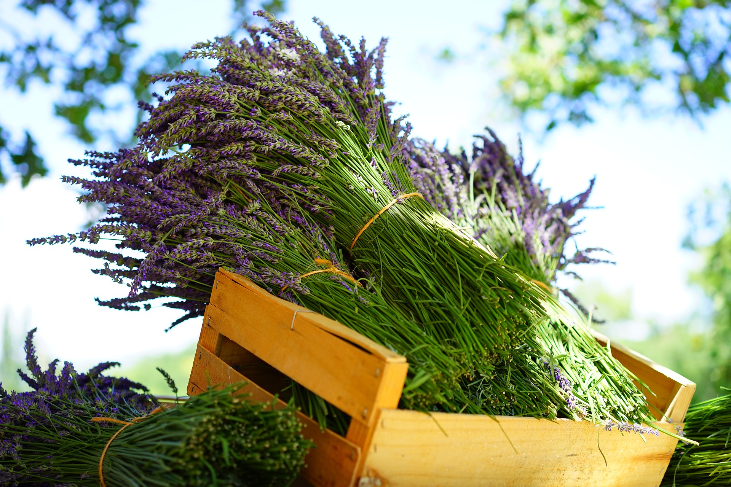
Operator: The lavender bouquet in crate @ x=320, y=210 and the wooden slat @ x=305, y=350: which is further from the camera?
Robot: the lavender bouquet in crate
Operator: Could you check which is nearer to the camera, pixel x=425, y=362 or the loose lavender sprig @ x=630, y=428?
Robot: pixel x=425, y=362
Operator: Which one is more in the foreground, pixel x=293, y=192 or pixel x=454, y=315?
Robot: pixel x=454, y=315
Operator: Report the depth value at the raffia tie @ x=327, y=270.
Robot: approximately 21.2 inches
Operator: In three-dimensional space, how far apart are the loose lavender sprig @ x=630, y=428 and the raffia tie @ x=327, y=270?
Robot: approximately 11.0 inches
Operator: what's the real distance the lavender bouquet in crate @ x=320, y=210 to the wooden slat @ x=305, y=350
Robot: approximately 6.0 inches
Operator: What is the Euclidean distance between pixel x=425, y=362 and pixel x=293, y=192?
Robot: approximately 8.0 inches
